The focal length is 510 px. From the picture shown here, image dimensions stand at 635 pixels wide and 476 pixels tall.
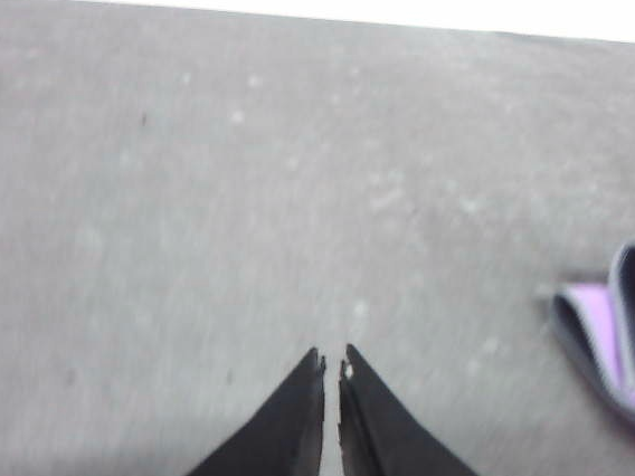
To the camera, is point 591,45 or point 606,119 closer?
point 606,119

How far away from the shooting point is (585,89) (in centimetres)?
59.8

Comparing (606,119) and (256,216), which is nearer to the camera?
(256,216)

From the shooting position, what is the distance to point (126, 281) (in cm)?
29.7

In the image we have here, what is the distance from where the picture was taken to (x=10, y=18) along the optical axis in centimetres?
55.5

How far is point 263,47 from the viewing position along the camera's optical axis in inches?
22.82

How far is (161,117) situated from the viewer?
17.24 inches

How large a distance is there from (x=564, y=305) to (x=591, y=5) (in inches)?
23.53

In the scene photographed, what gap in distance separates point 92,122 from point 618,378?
1.341 feet

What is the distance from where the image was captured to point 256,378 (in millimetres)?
256

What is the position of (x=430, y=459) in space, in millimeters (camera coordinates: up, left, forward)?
(-34, -17, 78)

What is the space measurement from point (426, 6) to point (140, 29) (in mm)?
369

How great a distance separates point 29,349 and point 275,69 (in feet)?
1.241

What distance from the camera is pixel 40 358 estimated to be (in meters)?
0.253

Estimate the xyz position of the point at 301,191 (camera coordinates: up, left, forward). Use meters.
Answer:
(0.035, 0.012, 0.382)

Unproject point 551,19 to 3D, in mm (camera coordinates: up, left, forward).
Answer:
(310, -332, 718)

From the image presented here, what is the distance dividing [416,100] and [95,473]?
439 mm

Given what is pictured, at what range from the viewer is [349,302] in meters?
0.303

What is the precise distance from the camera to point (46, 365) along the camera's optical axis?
0.250 metres

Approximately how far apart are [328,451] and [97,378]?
0.116m

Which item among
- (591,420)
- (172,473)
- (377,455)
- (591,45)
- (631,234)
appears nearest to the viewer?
(377,455)

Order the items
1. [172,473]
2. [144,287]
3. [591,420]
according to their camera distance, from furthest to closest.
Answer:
[144,287], [591,420], [172,473]

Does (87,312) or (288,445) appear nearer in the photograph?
(288,445)
